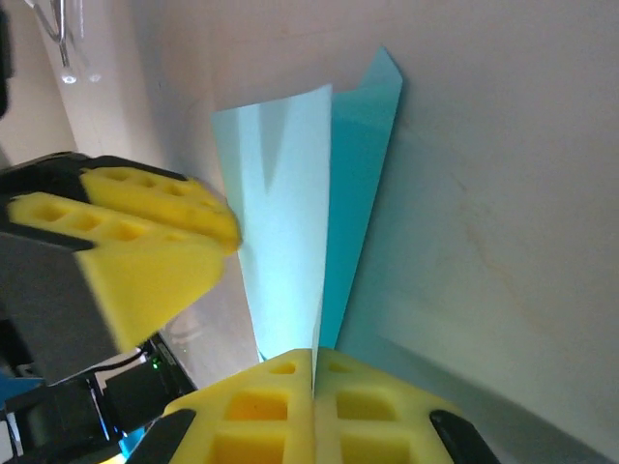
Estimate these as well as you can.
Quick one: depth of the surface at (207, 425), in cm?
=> 5.9cm
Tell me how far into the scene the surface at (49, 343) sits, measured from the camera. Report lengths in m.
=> 0.113m
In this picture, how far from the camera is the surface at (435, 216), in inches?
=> 3.0in
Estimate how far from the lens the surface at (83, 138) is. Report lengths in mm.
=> 461mm
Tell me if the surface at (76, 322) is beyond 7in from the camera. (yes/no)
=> No
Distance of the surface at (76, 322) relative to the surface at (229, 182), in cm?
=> 6.9cm
